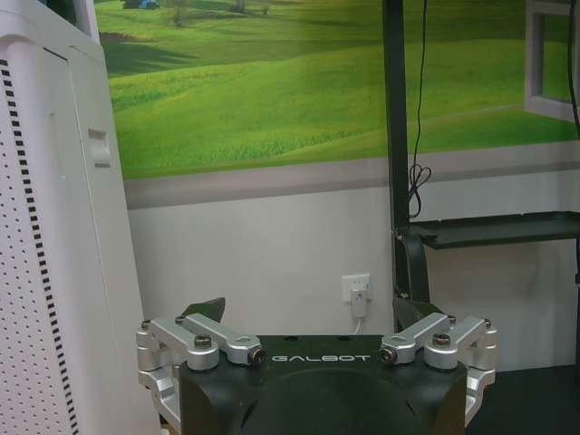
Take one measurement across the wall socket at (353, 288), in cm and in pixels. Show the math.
Actual span ≈ 9.0 cm
Edge pixels: (341, 290), (371, 286)
Apparent span = √((371 − 341)² + (290 − 286)²) = 30 px
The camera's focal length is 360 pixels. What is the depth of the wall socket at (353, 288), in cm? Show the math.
Distance from the camera = focal length × actual span ÷ apparent span = 360 × 9.0 ÷ 30 = 108.0 cm
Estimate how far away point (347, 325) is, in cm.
109.5
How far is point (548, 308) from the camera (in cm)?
111.2
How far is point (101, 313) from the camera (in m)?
0.653
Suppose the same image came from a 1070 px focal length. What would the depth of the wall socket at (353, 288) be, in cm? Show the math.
Distance from the camera = focal length × actual span ÷ apparent span = 1070 × 9.0 ÷ 30 = 321.0 cm
